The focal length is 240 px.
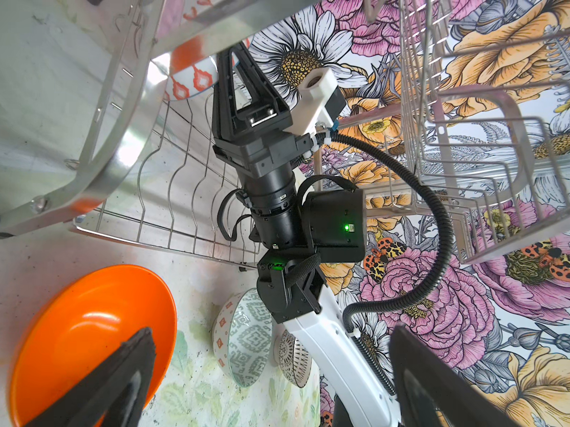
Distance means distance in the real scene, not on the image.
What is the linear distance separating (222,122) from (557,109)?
2.606 ft

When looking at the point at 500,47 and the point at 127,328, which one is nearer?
the point at 127,328

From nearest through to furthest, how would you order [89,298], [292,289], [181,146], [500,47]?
[89,298] < [292,289] < [181,146] < [500,47]

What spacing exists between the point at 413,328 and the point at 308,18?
83.6cm

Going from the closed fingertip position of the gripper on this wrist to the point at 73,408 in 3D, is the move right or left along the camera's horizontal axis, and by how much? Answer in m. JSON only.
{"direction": "left", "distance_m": 0.046}

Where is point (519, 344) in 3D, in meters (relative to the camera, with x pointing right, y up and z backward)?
(0.625, -0.326, -0.686)

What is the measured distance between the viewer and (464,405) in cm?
6.5

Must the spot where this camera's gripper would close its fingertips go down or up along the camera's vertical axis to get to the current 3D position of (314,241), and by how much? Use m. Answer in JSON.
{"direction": "up", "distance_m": 0.021}

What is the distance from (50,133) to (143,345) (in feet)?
0.695

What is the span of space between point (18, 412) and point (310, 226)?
9.07 inches

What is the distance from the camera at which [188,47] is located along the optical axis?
11.0 centimetres

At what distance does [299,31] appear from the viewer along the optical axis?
40.9 centimetres

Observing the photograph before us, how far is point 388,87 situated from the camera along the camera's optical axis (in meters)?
0.516

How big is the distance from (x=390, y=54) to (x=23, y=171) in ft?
1.779

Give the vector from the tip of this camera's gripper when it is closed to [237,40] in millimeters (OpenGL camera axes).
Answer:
(-17, 123, -12)

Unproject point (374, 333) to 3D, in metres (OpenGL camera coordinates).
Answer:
(0.293, -0.373, -0.825)

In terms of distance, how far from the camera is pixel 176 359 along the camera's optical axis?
290mm

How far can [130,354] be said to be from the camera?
0.253ft

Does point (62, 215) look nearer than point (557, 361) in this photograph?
Yes

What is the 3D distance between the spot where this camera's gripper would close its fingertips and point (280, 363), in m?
0.452

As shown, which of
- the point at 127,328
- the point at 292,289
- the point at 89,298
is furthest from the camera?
the point at 292,289

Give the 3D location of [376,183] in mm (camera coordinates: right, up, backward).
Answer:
(342, 106, -919)

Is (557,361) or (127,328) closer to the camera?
(127,328)

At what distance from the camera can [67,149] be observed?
20.2 cm

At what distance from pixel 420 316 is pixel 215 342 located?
28.15 inches

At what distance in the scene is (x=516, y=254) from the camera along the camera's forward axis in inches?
28.99

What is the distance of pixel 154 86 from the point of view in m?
0.115
